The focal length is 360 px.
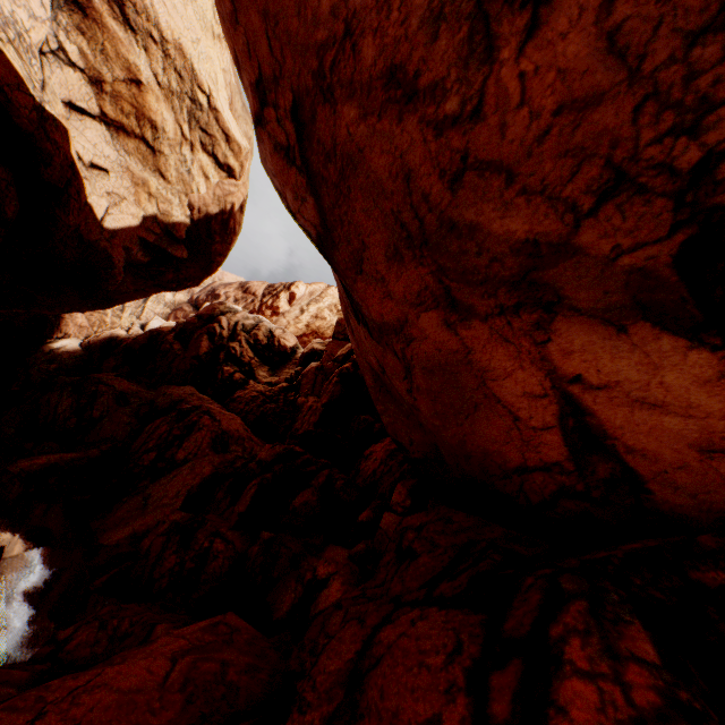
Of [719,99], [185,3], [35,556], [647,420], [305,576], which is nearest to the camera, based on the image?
[719,99]

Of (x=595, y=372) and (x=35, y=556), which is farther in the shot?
(x=35, y=556)

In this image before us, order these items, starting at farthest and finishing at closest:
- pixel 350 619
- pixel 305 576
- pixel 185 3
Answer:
pixel 185 3, pixel 305 576, pixel 350 619

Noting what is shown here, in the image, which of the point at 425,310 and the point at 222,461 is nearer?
the point at 425,310

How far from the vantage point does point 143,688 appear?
764 cm

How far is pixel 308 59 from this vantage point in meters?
5.35

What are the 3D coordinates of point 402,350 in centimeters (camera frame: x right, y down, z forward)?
(96, -28, 866)

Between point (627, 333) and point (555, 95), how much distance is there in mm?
3205

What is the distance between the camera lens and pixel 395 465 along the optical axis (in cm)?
1908

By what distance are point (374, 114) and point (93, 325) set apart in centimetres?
4179

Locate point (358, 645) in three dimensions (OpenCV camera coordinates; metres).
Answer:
(-0.06, 4.47, 5.74)

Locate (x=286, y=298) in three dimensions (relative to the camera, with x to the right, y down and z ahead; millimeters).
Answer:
(-8820, -7383, 41812)

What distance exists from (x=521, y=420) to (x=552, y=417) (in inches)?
24.1

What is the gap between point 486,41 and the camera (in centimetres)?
414

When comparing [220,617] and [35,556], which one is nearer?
[220,617]

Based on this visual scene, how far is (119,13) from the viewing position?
14.1 meters

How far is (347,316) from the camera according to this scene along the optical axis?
11.7 metres

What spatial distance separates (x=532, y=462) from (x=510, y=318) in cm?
327

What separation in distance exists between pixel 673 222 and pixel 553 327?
2127 mm

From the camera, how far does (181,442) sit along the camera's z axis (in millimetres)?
21703

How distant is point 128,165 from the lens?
17922 mm

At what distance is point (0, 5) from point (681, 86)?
16.8 m

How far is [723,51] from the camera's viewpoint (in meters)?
3.22
